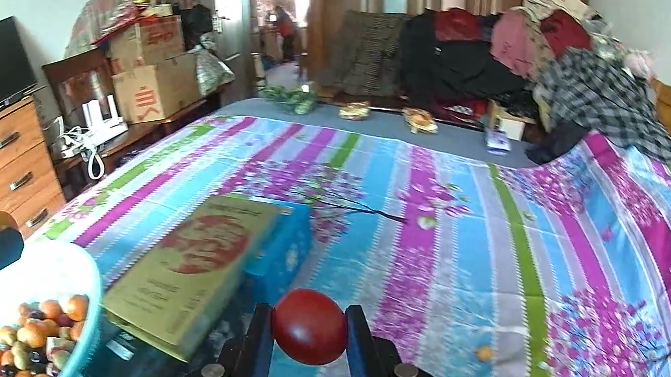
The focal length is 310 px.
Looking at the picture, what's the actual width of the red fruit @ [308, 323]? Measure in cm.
~3.0 cm.

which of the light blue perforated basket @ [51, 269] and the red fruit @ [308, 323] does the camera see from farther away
The light blue perforated basket.

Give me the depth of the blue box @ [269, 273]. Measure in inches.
~14.9 in.

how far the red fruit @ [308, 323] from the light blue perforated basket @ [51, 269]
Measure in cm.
~49.0 cm.

